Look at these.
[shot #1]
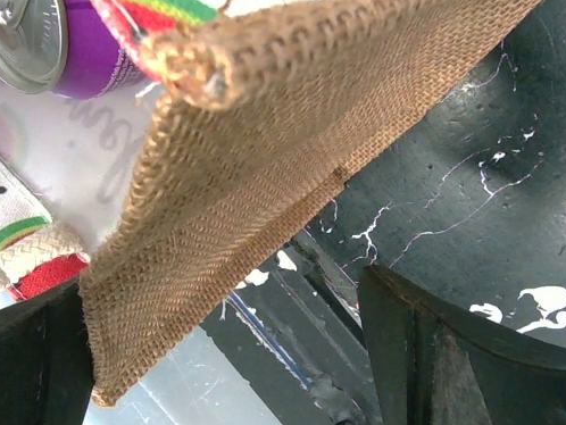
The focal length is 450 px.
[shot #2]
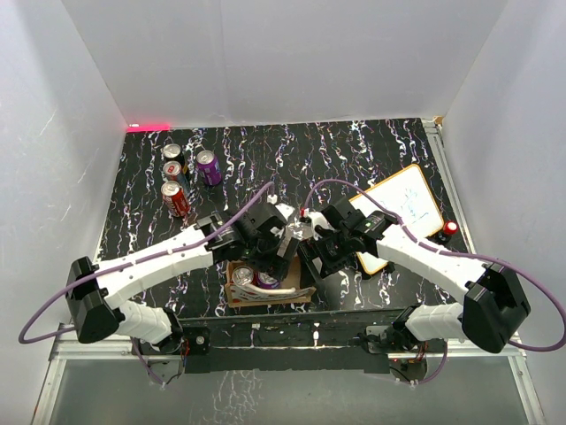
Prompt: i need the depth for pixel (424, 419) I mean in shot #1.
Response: 9.6 centimeters

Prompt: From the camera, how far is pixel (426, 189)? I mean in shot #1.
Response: 20.9 centimeters

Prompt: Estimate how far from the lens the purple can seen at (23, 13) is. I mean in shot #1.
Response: 12.3 centimeters

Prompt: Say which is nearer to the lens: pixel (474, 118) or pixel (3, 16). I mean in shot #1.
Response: Pixel (3, 16)

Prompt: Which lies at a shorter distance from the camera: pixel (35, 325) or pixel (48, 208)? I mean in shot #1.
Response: Pixel (35, 325)

